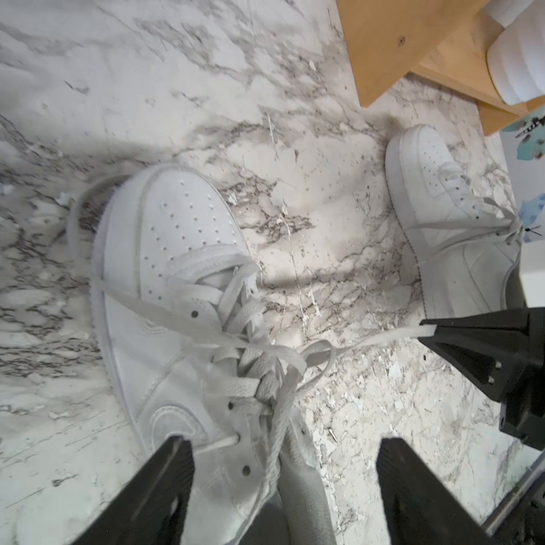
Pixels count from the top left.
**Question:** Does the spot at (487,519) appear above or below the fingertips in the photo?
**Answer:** The spot at (487,519) appears below the fingertips in the photo.

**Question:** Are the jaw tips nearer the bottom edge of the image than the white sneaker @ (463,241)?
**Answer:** Yes.

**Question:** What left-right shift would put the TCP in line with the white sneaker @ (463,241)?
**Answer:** Should be 20.1 centimeters right.

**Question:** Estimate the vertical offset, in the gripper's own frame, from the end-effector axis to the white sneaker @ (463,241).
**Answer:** It's 3.2 centimeters down in the gripper's frame.

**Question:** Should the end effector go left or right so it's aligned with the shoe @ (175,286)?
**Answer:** Left, as far as I can tell.

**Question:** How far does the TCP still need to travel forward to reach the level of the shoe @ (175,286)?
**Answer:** Still 8.9 centimeters.

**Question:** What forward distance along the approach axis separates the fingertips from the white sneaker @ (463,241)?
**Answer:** 26.1 centimeters forward.

